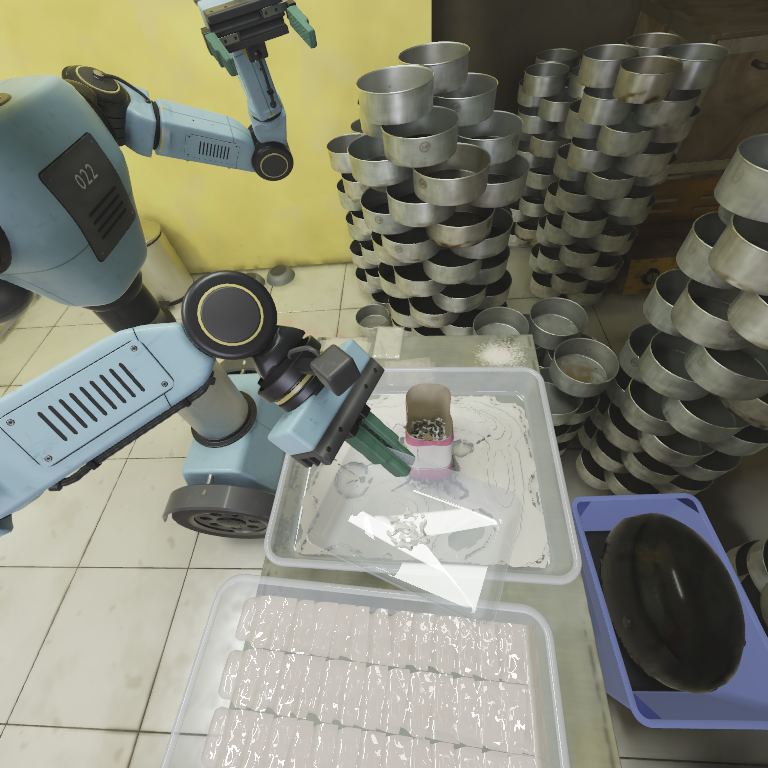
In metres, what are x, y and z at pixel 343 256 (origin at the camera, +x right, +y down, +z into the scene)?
(-0.226, -0.712, 2.092)

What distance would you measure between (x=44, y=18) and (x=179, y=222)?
2.568ft

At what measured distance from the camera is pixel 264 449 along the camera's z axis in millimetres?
1138

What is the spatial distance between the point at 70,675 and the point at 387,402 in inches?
51.21

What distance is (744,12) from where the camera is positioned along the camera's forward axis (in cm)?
131.1

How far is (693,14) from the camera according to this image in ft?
4.45

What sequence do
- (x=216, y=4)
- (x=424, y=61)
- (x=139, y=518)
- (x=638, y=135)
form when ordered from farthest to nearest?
(x=139, y=518)
(x=638, y=135)
(x=424, y=61)
(x=216, y=4)

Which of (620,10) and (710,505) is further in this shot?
(620,10)

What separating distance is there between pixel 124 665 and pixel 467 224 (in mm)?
1608

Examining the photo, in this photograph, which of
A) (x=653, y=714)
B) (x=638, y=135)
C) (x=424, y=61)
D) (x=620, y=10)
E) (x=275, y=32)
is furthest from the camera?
(x=620, y=10)

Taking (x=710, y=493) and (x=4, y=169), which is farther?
(x=710, y=493)

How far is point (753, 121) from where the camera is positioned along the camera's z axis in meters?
1.39

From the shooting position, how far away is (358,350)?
35.4cm

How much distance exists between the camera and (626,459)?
106.3cm

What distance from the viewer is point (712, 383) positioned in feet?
2.34

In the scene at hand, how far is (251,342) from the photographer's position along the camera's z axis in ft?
0.94

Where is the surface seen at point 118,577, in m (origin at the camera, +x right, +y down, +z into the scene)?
(-0.884, 0.644, 1.247)

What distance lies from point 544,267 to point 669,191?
1.980 ft

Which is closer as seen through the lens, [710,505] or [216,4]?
[216,4]

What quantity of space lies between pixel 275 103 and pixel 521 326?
83.3 centimetres

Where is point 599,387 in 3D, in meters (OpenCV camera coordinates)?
(0.552, 0.009, 0.960)

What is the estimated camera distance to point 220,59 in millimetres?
515

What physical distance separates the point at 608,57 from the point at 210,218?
179.2cm
